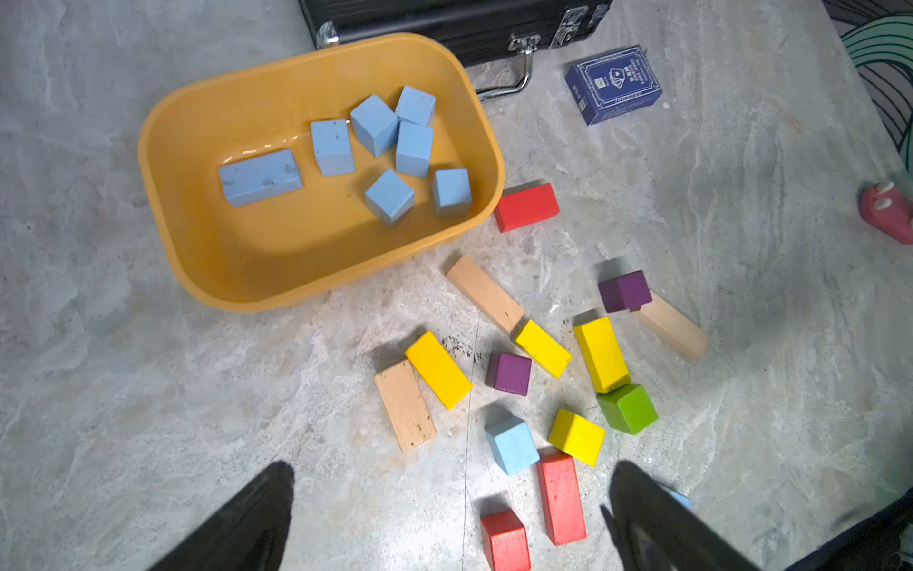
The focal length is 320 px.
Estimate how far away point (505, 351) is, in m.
0.299
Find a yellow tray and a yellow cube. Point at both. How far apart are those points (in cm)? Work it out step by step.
Yellow tray: at (255, 256), depth ≈ 27.6 cm
Yellow cube: at (575, 437), depth ≈ 26.5 cm
Gap across the image ≈ 30.6 cm
Depth gap = 27.6 - 26.5 = 1.1 cm
Distance = sqrt(gap across the image^2 + depth gap^2) = sqrt(30.6^2 + 1.1^2) = 30.6 cm
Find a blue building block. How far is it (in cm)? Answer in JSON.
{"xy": [261, 177], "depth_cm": 27.3}
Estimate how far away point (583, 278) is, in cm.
32.4
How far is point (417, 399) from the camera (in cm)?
25.1
